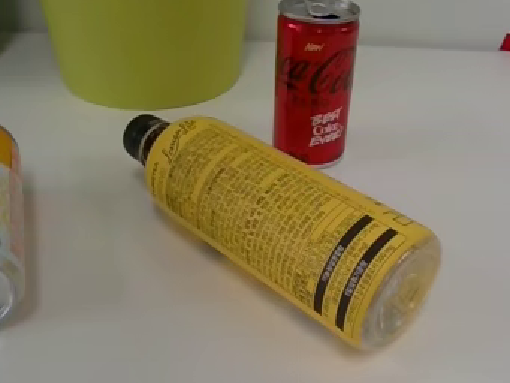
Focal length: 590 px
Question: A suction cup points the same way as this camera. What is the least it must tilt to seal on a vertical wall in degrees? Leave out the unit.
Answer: 33

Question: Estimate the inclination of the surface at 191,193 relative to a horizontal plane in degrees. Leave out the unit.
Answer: 71

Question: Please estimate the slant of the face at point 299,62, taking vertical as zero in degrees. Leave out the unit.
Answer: 1

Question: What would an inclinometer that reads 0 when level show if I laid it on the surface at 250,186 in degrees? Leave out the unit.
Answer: 32

